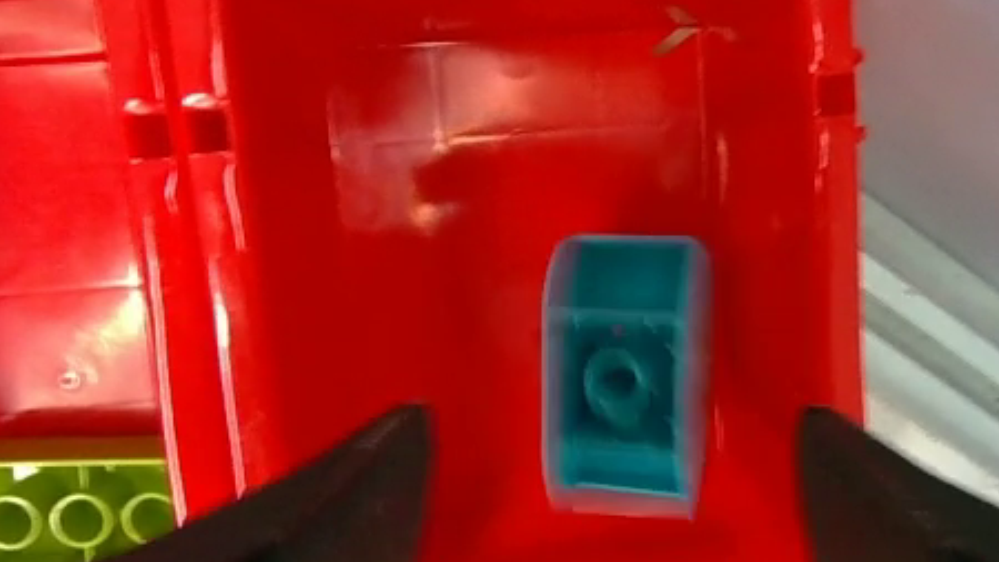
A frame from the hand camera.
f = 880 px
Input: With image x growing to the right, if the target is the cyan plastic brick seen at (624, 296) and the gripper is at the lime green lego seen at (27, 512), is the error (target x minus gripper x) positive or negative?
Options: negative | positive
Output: positive
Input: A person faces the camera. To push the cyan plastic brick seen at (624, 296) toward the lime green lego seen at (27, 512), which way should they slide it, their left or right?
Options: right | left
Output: right
